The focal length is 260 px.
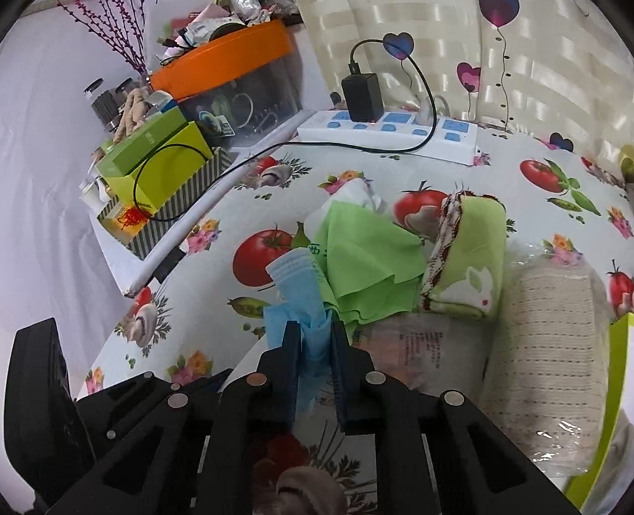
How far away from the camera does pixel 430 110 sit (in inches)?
8.84

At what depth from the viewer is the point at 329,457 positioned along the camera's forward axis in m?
0.105

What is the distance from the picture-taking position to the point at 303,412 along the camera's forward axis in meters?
0.122

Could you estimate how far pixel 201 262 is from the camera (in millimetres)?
226

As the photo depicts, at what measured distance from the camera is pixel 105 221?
1.232 feet

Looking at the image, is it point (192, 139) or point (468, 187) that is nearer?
point (468, 187)

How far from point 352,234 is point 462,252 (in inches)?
2.60

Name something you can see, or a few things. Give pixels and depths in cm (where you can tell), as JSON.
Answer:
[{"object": "green-rimmed tray", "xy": [621, 360]}, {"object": "wrapped beige roll", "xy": [550, 339]}, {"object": "white power strip", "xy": [388, 132], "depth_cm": 24.2}, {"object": "blue mask", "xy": [296, 284], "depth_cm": 11.6}, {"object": "light green cloth", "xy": [364, 260], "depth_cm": 13.9}, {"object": "rabbit", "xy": [471, 272], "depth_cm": 12.0}]

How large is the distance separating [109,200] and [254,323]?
1.774 feet

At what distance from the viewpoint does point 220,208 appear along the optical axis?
26.9 cm

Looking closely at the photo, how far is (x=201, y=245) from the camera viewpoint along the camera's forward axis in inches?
9.50

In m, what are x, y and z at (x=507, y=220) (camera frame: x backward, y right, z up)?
(-0.162, 0.153, 0.031)

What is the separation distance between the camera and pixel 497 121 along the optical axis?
238 mm

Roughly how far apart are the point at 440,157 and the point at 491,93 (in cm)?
14.0

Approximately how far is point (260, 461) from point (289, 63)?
50.1 centimetres

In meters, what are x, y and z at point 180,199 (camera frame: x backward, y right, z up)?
(-0.289, -0.174, 0.076)

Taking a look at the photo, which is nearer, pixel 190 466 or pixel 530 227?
pixel 190 466

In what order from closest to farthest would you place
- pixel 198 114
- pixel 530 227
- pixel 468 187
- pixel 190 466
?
pixel 190 466
pixel 530 227
pixel 468 187
pixel 198 114
